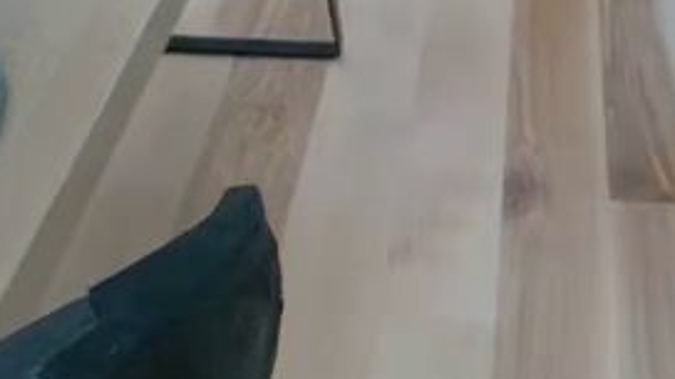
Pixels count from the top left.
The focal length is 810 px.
Q: State how much farther from the camera the spot at pixel x=500, y=241 is than the spot at pixel x=83, y=174.
A: 642 mm B: 296 mm C: 63 mm D: 137 mm
A: D
Q: State how much farther from the camera the spot at pixel x=512, y=315 is than the spot at pixel x=90, y=333.
A: 38 mm B: 69 mm C: 225 mm D: 125 mm
A: C
Q: State how much farther from the camera the spot at pixel x=663, y=33 is than the spot at pixel x=308, y=357.
A: 75 mm B: 161 mm C: 35 mm
A: A
Q: How far into the scene is the spot at pixel x=646, y=174, counting from the camera?
A: 325 mm B: 498 mm
A: A
Q: How far is the spot at pixel x=512, y=315 away from the spot at pixel x=83, y=174?
A: 323 mm B: 173 mm
A: B
Q: How far is the spot at pixel x=500, y=241 to the spot at pixel x=308, y=357?
A: 85 mm B: 57 mm
A: A
